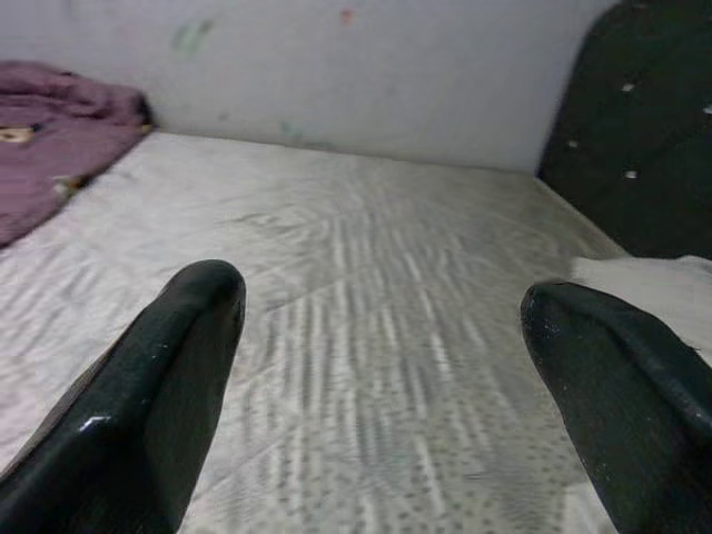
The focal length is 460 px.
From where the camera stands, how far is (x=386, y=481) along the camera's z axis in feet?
1.571

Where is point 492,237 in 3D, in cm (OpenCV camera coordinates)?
(30.6, -6.7, 103.9)

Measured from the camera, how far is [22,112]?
1161 millimetres

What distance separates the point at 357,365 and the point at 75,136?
3.174 feet

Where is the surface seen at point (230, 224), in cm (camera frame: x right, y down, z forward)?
(-25.9, -8.6, 91.2)

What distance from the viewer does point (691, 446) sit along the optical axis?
2.29 inches

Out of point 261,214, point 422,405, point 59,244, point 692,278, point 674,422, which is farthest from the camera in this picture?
point 261,214

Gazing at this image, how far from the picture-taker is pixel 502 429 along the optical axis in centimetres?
56.2

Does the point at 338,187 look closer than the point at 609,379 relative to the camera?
No

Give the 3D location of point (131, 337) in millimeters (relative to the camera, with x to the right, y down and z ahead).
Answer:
(-35, 11, 69)

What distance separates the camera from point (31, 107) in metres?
1.186

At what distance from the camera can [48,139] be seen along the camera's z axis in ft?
3.502

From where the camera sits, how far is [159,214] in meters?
0.902

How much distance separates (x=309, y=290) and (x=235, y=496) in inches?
14.41

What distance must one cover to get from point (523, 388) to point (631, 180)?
0.717m

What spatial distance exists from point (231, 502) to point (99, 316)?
1.149 feet

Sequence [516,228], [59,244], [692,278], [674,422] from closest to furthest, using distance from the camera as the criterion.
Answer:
[674,422], [692,278], [59,244], [516,228]

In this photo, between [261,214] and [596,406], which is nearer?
[596,406]

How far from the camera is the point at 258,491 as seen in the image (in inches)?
17.74

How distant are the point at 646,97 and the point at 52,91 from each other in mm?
1494

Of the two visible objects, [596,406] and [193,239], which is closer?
[596,406]

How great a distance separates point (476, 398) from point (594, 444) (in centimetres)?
55.6

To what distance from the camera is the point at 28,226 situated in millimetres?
788
